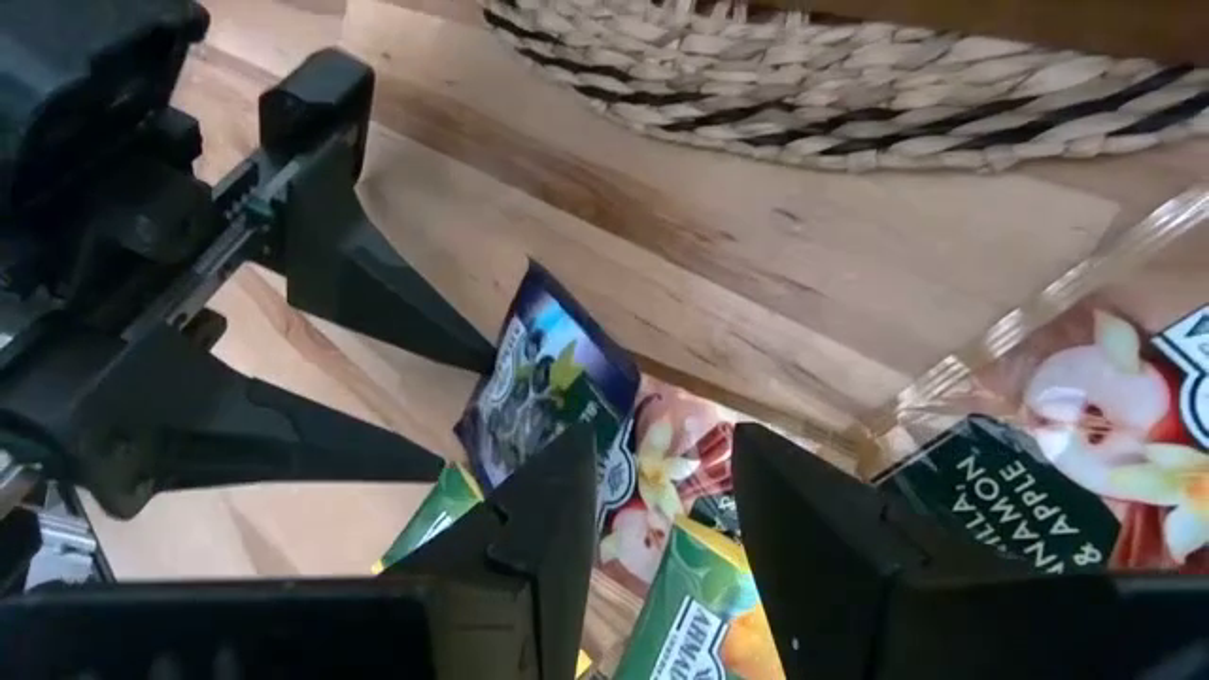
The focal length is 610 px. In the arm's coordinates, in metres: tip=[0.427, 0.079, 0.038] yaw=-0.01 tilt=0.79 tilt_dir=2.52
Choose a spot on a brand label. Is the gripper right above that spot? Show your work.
Brand label: at (690, 652)
Spot straight below the gripper: (776, 431)
Offset right in the image ≈ -0.018 m
Offset up in the image ≈ -0.051 m
Image right, in the arm's axes = (cos(yaw), sin(yaw)) = (cos(-0.01), sin(-0.01)) = (1.000, -0.010)
Image up, in the arm's axes = (-sin(yaw), cos(yaw)) = (0.010, 1.000)
Move = offset right × image right + offset up × image up = -0.018 × (1.000, -0.010) + (-0.051) × (0.010, 1.000) = (-0.019, -0.051) m
Target = tip + move = (0.427, 0.079) + (-0.019, -0.051) = (0.408, 0.028) m
Length of the move = √((-0.019)² + (-0.051)²) = 0.054 m
Lined up (within 0.02 m)? 0.054 ≥ 0.02, so no
